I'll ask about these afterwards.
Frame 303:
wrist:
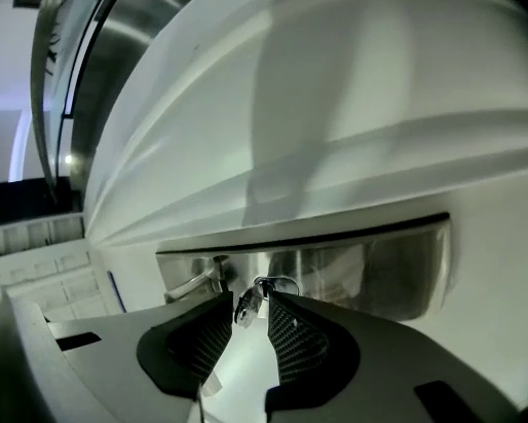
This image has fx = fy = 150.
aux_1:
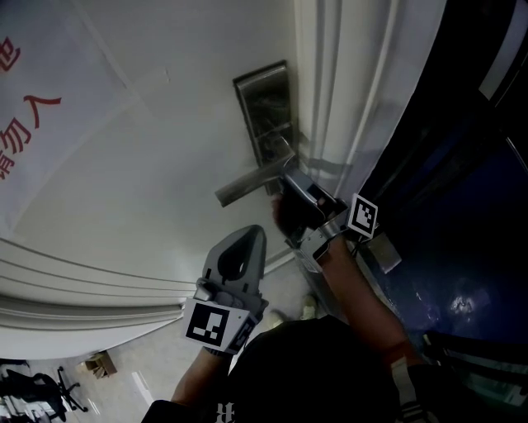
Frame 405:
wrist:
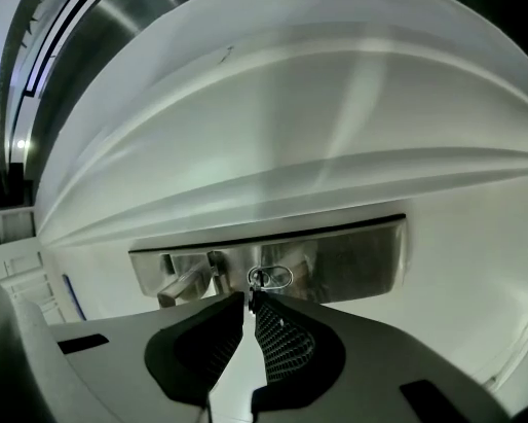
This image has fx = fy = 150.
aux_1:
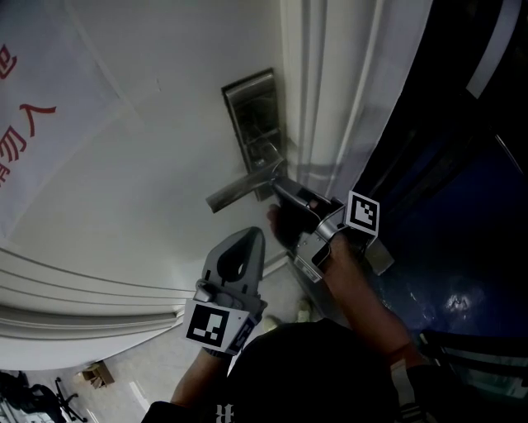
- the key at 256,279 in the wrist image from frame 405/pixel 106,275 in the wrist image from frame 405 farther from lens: pixel 106,275 in the wrist image from frame 405
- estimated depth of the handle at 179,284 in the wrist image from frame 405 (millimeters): 123
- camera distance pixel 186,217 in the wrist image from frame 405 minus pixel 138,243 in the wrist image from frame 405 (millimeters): -52
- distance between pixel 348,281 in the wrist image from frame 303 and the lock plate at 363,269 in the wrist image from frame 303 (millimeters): 12
